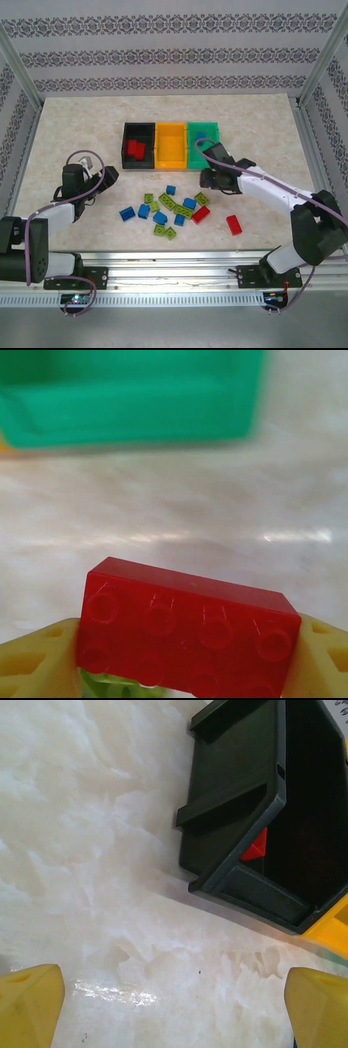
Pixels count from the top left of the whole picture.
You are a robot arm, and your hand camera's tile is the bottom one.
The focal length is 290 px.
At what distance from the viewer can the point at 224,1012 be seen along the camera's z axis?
19.5cm

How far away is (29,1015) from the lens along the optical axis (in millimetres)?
73

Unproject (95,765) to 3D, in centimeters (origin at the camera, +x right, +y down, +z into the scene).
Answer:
(-4.6, -6.3, 16.5)

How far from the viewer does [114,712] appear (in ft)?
0.600

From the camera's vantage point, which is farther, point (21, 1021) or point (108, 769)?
point (108, 769)

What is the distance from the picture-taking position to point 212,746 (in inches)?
8.31

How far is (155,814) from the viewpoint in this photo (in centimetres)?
18.9

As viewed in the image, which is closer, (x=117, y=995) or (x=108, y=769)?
(x=117, y=995)

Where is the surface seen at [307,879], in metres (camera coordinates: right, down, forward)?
(0.107, 0.005, 0.228)

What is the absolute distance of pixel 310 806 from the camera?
24.8 centimetres

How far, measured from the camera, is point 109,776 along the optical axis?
170mm

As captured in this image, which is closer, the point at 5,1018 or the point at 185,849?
the point at 5,1018

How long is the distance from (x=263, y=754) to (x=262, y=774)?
0.72 inches

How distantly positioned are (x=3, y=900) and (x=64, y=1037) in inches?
2.57

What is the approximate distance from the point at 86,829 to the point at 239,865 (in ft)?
0.280

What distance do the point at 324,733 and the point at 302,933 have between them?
17.2 centimetres

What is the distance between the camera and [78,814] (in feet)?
0.496

